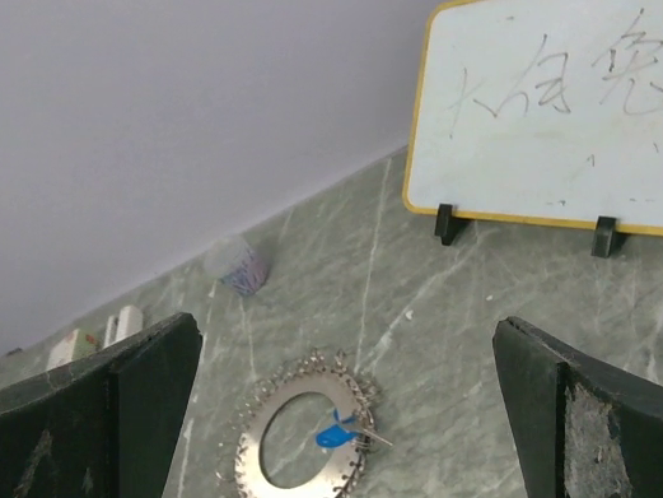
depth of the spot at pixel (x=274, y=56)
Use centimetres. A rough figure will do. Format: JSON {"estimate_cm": 59}
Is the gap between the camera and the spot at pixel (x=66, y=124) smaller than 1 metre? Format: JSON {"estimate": true}
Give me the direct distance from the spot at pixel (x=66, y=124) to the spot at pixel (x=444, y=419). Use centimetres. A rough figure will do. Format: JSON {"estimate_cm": 56}
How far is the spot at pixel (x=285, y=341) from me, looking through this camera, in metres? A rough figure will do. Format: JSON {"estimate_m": 0.53}
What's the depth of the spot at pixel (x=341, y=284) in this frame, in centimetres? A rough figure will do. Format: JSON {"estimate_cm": 54}
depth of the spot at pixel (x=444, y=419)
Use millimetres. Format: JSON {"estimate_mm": 375}
